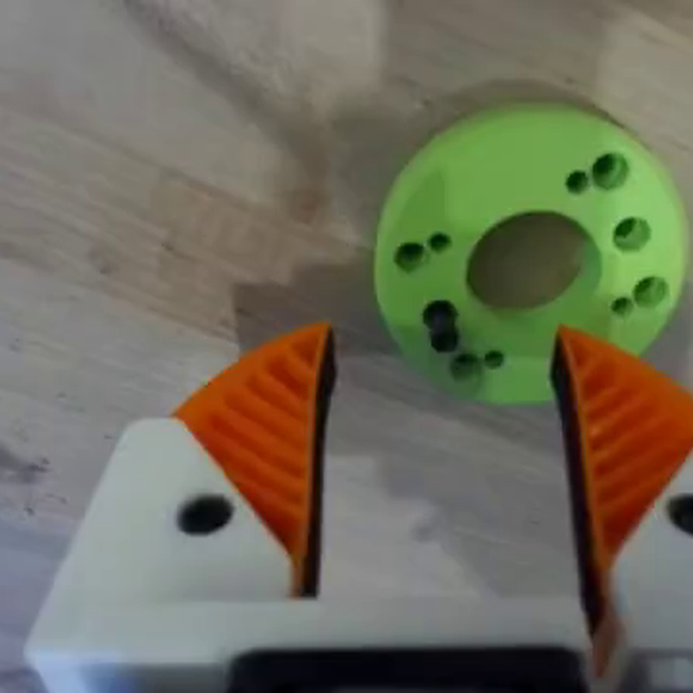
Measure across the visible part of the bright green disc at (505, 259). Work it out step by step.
Physical size ≈ 8.8 cm
Edges: (387, 321), (669, 175)
Apparent size = √((669 - 387)² + (321 - 175)²) = 318 px
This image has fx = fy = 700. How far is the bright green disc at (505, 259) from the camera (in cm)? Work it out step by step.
Distance = focal length · physical size / apparent size = 700 · 8.8 / 318 = 19.4 cm
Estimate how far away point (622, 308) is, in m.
0.211
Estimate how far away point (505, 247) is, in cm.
21.6
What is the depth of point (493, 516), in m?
0.268
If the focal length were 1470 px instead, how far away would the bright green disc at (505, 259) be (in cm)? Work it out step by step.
Distance = focal length · physical size / apparent size = 1470 · 8.8 / 318 = 40.7 cm
